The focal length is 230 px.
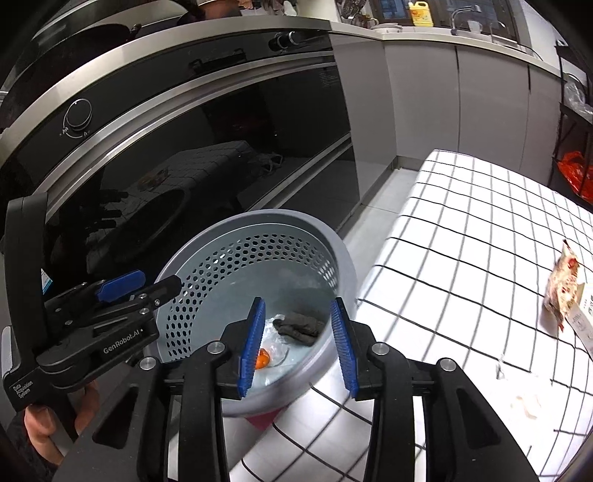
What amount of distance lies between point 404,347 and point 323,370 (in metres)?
0.073

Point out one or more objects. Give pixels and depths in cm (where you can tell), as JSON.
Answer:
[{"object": "dark crumpled rag", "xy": [300, 326], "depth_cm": 44.0}, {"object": "small white box", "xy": [586, 314]}, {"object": "orange scrap", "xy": [263, 358]}, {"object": "white checked cloth", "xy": [481, 237], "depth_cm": 21.8}, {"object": "grey perforated trash bin", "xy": [326, 237], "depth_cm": 24.8}, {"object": "snack wrapper", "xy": [564, 293]}]

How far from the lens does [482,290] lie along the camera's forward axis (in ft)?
0.577

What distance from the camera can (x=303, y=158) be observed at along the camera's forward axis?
1.822ft

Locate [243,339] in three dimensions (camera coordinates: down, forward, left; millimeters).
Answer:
(35, 86, 22)

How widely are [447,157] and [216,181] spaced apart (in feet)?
1.495

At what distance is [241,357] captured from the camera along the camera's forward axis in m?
0.076

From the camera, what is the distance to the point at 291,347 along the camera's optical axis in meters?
0.419

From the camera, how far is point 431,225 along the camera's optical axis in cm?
25.4

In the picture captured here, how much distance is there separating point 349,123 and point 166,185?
2.020ft

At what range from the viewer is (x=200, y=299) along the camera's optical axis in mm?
345

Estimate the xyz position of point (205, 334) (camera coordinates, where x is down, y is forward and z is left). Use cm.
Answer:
(13.4, 33.9, 15.3)

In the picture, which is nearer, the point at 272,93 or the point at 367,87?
the point at 272,93

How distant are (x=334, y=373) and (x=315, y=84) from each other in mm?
640

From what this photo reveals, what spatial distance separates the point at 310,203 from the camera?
64.4 cm

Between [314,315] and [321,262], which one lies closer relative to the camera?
[321,262]

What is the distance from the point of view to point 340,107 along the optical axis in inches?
23.66

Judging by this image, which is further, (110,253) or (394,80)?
(394,80)
